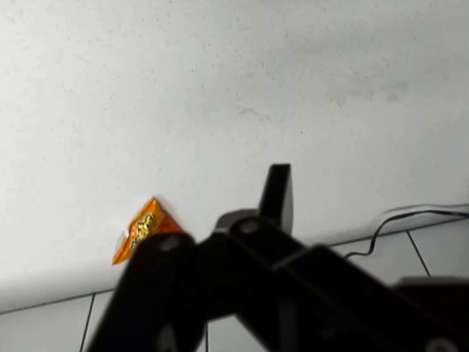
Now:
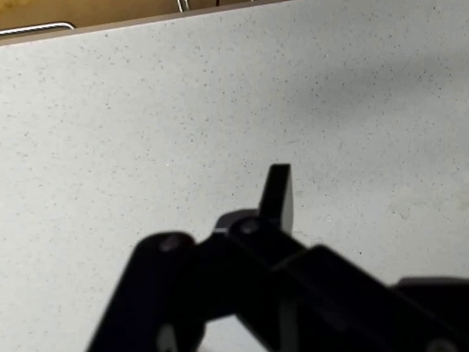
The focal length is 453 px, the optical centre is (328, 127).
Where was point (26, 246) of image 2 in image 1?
[15, 101]
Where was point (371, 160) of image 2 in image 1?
[312, 51]
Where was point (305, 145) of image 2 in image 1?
[255, 31]
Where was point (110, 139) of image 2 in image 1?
[86, 12]
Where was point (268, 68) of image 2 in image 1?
out of view
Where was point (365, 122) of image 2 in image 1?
[308, 15]
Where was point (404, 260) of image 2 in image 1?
[338, 142]
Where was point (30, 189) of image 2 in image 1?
[18, 50]
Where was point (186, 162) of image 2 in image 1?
[152, 38]
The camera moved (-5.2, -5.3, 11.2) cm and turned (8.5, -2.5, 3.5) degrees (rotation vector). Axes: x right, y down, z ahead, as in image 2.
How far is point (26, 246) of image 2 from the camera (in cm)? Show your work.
In image 1: (15, 101)
Lens distortion: small
Without the rotation = (15, 101) rotated by (-8.5, 2.5, -3.5) degrees = (43, 186)
Parallax in y = 186 − 246 = -60 px
Pixels from centre = 186 − 127 = 59 px
Depth = (focal length × move down − pixels from centre × move ahead) ÷ parallax = (453 × (-5.3) − 59 × 11.2) ÷ (-60) = (-2400.9 − 660.8) ÷ (-60) = -3061.7 ÷ (-60) = 51.0 cm
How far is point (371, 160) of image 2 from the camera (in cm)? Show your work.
In image 1: (312, 51)
Lens distortion: small
Without the rotation = (312, 51) rotated by (-8.5, 2.5, -3.5) degrees = (329, 119)
Parallax in x = 329 − 371 = -42 px
Pixels from centre = 329 − 328 = 1 px
Depth = (focal length × move right − pixels from centre × move ahead) ÷ parallax = (453 × (-5.2) − 1 × 11.2) ÷ (-42) = (-2355.6 − 11.2) ÷ (-42) = -2366.8 ÷ (-42) = 56.4 cm
